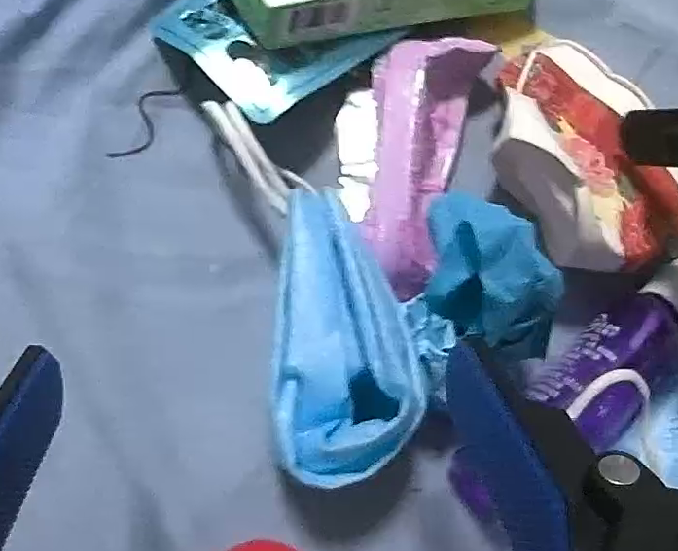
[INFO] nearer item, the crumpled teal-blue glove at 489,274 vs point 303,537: the crumpled teal-blue glove at 489,274
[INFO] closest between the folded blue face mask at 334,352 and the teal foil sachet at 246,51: the folded blue face mask
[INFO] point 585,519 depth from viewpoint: 7.5 centimeters
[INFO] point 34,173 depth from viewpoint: 18.9 centimeters
